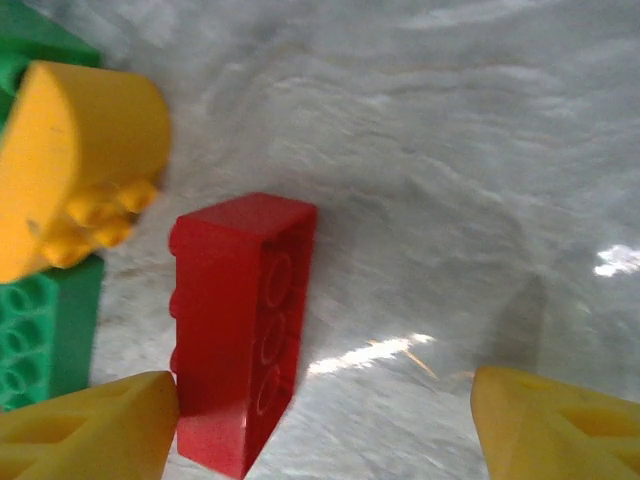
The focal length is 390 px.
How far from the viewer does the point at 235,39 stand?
0.315 ft

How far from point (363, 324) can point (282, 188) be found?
0.142ft

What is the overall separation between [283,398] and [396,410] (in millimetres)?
33

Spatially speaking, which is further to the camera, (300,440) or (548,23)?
(300,440)

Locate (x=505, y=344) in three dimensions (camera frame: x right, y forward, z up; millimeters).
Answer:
(47, 98, -26)

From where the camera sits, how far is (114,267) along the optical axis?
5.09 inches

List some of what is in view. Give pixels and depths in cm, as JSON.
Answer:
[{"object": "red brick", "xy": [240, 330], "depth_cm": 8.2}]

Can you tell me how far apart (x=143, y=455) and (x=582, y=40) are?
12.0 centimetres

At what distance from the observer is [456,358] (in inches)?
4.05

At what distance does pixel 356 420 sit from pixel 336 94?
9.3cm

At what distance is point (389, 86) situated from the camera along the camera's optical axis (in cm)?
8.9

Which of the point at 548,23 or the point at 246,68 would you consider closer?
the point at 548,23

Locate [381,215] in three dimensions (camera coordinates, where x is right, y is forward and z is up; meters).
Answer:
(0.015, 0.098, 0.006)

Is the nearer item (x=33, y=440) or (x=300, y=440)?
(x=33, y=440)

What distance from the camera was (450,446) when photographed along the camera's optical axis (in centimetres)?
11.1

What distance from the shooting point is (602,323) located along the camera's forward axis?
9.0cm

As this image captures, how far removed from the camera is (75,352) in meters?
0.135

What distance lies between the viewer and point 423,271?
0.099m
